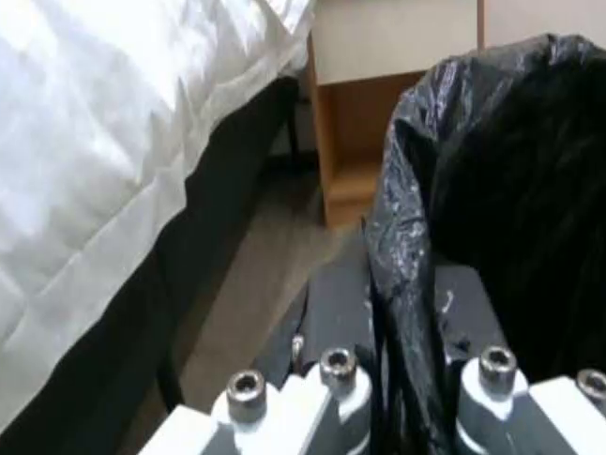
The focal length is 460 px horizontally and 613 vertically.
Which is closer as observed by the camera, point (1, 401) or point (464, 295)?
point (464, 295)

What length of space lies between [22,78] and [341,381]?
0.284 m

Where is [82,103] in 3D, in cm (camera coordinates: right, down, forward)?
(-15.6, -6.6, 34.1)

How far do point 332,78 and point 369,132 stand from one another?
38.4 cm

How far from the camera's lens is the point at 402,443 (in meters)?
0.096

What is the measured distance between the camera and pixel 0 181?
0.266m

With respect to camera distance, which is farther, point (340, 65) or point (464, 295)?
point (340, 65)

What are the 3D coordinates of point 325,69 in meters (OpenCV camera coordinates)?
(0.054, -0.276, 1.077)

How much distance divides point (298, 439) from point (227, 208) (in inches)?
28.51

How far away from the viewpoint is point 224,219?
77.7 cm

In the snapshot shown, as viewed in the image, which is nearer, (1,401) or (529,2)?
(1,401)

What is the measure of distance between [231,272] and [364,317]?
3.416 ft

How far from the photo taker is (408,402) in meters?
0.096

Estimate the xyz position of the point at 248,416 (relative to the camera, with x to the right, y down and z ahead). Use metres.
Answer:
(-0.010, 0.027, 0.086)

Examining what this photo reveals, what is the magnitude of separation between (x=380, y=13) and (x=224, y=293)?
58.5 cm

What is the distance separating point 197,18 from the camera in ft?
1.908

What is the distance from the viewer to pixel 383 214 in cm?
12.4

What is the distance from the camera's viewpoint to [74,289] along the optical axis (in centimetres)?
32.2

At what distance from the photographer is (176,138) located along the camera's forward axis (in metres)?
0.461

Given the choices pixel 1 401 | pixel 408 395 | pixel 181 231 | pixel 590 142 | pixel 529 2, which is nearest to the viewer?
pixel 408 395

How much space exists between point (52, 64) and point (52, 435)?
8.07 inches

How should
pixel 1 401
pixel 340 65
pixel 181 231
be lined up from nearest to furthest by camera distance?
pixel 1 401 < pixel 181 231 < pixel 340 65

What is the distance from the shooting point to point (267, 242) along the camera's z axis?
121.4cm
